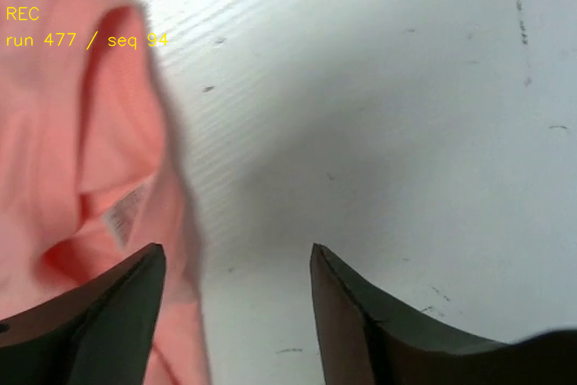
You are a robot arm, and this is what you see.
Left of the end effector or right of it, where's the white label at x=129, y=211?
Left.

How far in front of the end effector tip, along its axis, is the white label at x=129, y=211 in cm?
5.7 centimeters.

